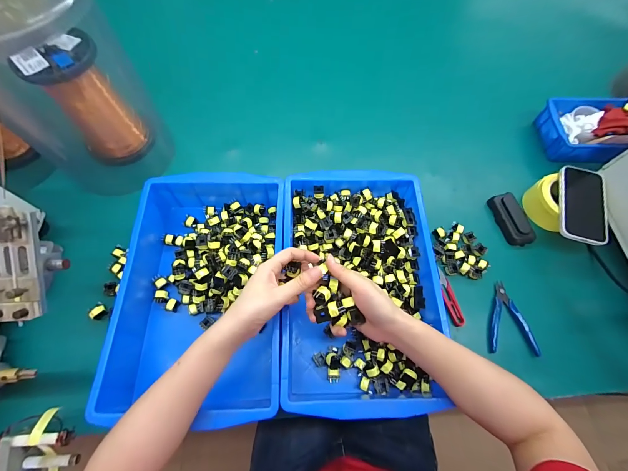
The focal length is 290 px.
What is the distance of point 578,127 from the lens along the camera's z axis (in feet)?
1.945

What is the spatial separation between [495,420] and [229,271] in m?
0.383

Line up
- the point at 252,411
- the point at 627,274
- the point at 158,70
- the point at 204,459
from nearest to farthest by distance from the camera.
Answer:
the point at 252,411 → the point at 627,274 → the point at 158,70 → the point at 204,459

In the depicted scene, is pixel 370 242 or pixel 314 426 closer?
pixel 370 242

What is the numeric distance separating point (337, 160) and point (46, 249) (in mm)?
617

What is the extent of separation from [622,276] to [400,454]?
0.498 metres

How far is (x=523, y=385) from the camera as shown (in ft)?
1.113

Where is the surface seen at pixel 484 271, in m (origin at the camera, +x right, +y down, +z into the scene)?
(0.304, 0.064, 0.515)

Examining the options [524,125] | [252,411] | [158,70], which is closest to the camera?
[252,411]

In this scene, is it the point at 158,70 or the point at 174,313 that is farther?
the point at 158,70

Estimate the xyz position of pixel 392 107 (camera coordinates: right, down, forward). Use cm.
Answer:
(19.1, -31.0, 69.8)

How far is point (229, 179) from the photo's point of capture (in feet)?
1.644

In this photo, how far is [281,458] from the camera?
0.502 m

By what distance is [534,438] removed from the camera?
1.027 feet

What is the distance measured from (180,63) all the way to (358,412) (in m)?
0.754

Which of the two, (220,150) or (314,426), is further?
(220,150)

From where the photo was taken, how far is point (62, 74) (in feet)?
1.455

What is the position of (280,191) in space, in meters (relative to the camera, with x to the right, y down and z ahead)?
(-0.056, -0.074, 0.488)

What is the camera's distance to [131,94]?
575 millimetres

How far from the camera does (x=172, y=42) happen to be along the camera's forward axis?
634mm

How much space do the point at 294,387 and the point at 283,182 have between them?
1.069ft

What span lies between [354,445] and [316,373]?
211 mm

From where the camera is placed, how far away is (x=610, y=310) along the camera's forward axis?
51.6cm
